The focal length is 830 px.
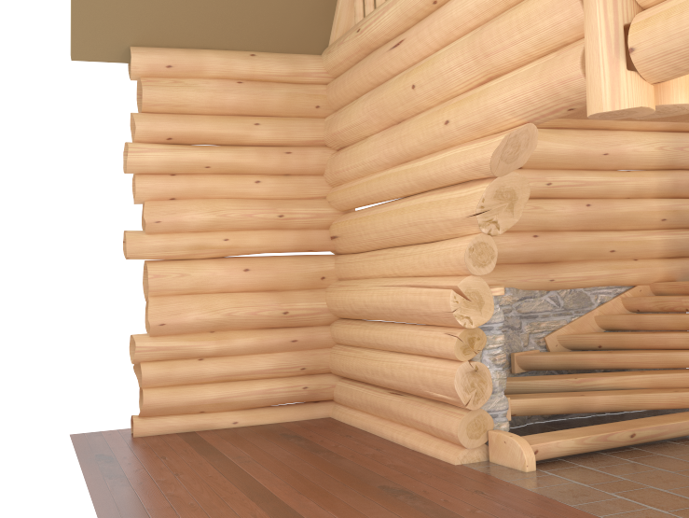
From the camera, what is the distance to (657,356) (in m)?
8.45

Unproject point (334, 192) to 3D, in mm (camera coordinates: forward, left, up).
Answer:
(9882, 124, 790)

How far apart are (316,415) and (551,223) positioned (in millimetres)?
3547

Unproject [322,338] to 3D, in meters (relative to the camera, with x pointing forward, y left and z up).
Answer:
(9.96, 0.27, -0.96)

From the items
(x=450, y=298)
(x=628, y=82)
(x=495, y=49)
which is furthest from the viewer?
(x=450, y=298)

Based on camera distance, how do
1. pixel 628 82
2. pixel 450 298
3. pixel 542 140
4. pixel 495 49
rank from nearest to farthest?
pixel 628 82, pixel 495 49, pixel 450 298, pixel 542 140

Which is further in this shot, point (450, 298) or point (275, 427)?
point (275, 427)

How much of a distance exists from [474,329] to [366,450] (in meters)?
1.67

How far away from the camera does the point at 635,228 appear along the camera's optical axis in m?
9.51

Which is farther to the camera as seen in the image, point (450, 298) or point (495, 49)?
point (450, 298)

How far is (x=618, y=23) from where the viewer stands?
510 cm

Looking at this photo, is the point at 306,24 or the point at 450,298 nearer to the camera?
the point at 450,298

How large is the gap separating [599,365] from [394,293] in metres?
2.34

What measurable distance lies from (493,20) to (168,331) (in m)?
5.01

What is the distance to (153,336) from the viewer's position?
9.28 meters

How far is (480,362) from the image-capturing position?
23.6ft

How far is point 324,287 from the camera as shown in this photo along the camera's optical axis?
33.2ft

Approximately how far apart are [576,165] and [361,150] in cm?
239

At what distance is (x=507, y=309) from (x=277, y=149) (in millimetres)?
3267

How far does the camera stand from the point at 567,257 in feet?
29.8

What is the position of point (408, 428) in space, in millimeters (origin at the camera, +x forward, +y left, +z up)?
(8158, -634, -1674)

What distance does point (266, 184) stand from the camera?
32.1 ft

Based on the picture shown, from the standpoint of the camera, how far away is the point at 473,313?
7.18 m
